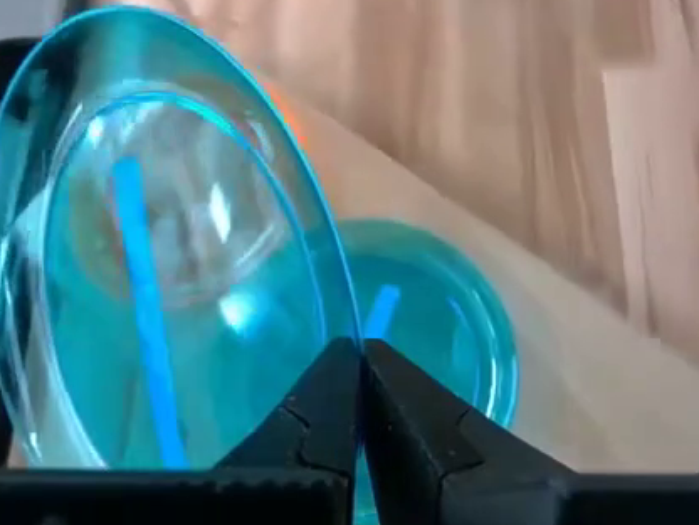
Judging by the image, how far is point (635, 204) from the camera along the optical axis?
33.2 centimetres

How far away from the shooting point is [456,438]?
0.066m

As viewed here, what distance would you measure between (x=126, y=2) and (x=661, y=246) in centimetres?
45.8

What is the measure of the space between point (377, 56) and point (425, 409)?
0.367 m

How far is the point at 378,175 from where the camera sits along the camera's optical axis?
12.91 inches

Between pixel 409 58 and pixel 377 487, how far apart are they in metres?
0.358

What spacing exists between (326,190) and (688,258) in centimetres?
20.9

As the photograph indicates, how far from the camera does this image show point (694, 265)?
1.036ft

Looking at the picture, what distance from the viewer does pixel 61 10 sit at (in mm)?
462

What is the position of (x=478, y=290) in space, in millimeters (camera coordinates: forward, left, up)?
(290, -67, -15)

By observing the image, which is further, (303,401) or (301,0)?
(301,0)

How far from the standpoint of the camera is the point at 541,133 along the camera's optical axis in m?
0.357

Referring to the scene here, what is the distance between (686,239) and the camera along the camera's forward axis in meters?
0.320

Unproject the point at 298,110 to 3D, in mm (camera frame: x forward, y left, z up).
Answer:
(354, 34, 99)

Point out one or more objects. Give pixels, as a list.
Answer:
- round translucent cyan plastic plate [135, 248]

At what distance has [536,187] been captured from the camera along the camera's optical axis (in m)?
0.347

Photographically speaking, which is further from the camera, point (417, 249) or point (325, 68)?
point (325, 68)

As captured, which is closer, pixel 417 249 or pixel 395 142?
pixel 417 249
